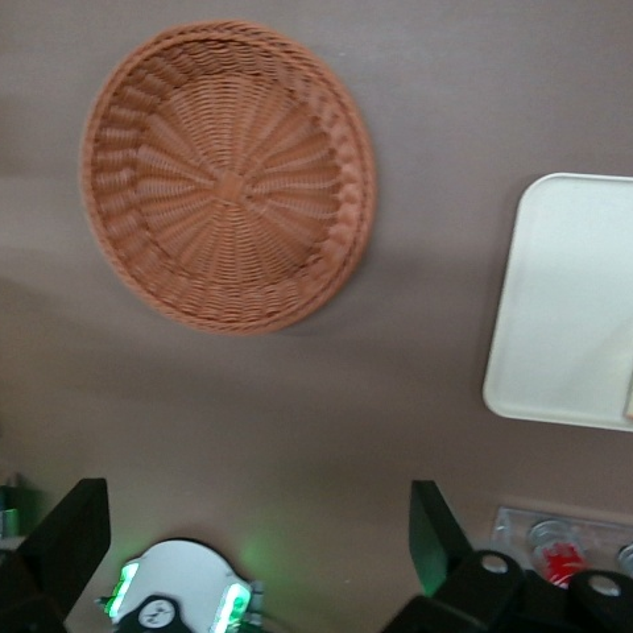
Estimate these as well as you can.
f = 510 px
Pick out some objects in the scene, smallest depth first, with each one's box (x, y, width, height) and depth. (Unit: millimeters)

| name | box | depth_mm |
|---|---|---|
| brown wicker basket | [82, 21, 294, 314] | 528 |
| red can | [528, 520, 60, 68] | 568 |

